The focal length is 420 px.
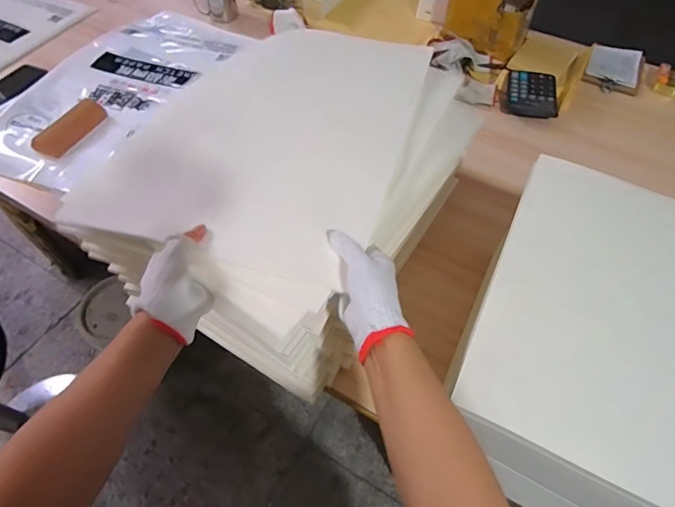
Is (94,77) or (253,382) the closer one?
(94,77)

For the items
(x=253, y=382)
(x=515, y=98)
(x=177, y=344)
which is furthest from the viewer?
(x=253, y=382)

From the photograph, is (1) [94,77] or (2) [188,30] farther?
(2) [188,30]

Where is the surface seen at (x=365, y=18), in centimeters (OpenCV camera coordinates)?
(8.1, -66.5, 117.3)

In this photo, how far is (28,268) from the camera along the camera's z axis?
1.68 metres

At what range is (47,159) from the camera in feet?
2.89

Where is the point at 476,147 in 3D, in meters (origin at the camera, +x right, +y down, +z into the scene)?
(0.326, -0.248, 0.970)

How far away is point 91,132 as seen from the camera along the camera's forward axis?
0.93 metres

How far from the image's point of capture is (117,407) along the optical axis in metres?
0.40

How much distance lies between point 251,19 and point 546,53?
84.7cm

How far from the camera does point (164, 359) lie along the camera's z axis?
0.43 m

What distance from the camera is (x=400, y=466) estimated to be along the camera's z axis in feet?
1.16

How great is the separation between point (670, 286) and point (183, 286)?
32.58 inches

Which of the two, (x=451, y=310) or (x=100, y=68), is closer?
(x=451, y=310)

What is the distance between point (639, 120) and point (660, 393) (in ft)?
1.88

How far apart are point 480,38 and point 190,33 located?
77.4 centimetres

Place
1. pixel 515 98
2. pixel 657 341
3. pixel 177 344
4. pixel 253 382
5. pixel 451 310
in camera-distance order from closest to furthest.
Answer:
pixel 177 344 → pixel 451 310 → pixel 657 341 → pixel 515 98 → pixel 253 382

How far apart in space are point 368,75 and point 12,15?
1.11 m

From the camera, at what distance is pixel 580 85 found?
0.99m

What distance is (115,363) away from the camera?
15.70 inches

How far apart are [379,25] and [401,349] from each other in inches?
42.13

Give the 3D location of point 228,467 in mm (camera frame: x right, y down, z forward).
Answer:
(-323, 637, 1304)

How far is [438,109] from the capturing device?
64.9 centimetres
